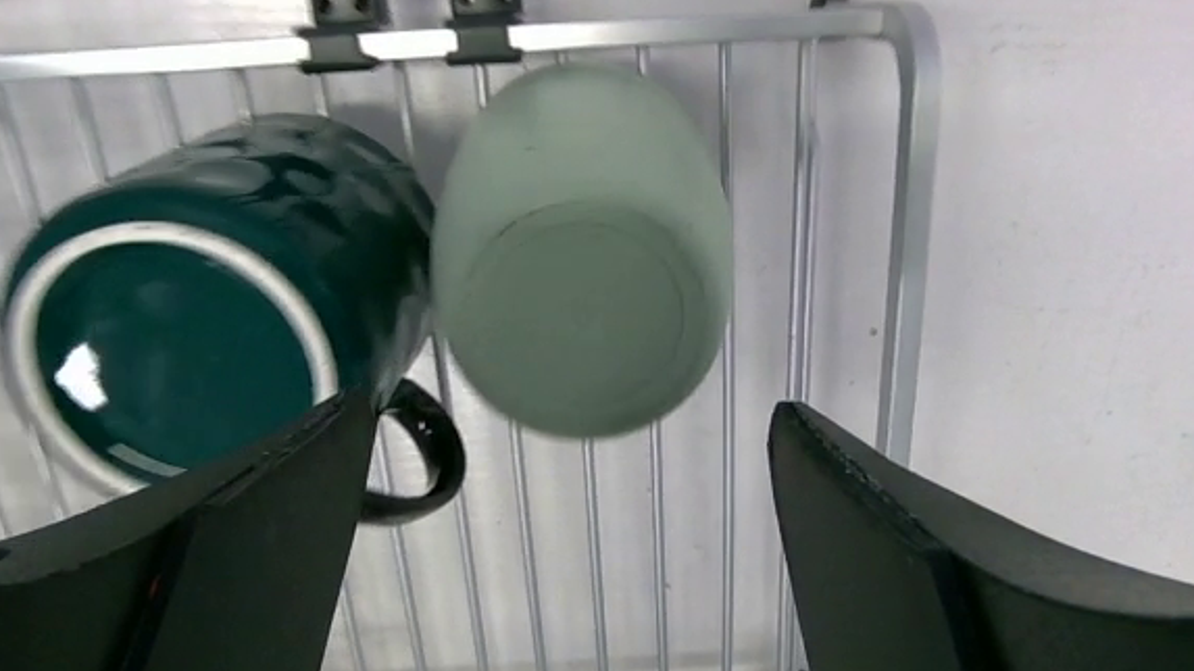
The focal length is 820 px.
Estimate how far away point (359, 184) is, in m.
0.207
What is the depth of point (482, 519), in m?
0.344
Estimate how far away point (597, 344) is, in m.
0.151
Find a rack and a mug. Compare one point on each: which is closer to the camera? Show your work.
Rack: at (574, 640), depth ≈ 36.8 cm
Mug: at (584, 230), depth ≈ 14.4 cm
Compare the depths: 14.4 < 36.8
Closer to the camera: mug
